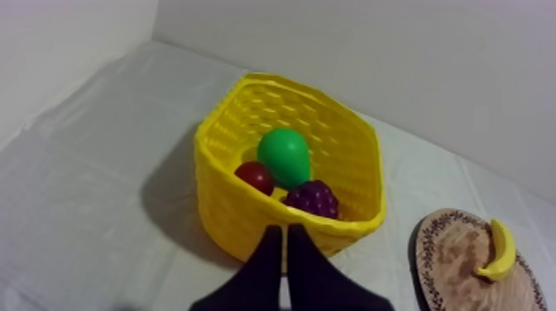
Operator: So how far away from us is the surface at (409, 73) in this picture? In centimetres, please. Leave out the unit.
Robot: 59.3
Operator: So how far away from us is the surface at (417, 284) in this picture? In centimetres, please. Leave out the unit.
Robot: 33.9
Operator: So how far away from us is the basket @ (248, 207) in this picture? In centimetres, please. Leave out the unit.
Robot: 23.7
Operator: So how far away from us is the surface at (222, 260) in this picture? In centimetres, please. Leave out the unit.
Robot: 29.5
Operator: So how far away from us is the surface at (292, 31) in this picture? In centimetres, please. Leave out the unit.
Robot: 58.8
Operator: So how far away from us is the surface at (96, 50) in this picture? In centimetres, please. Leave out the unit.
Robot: 45.1
